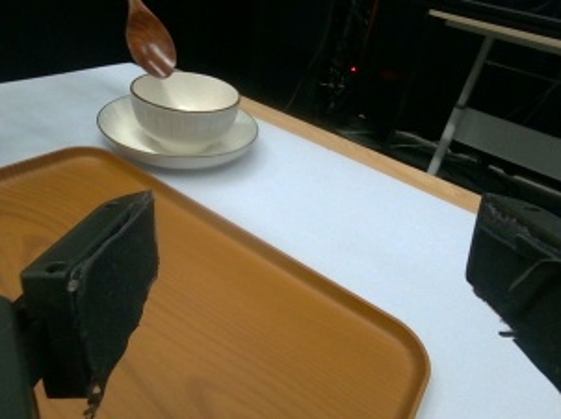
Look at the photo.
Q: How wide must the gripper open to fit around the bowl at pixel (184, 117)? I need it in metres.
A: approx. 0.103 meters
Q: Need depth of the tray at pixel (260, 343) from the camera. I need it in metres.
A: approx. 0.263 meters
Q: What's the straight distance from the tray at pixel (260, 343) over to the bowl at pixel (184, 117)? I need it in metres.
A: approx. 0.228 meters
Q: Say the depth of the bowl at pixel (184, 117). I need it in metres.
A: approx. 0.390 meters
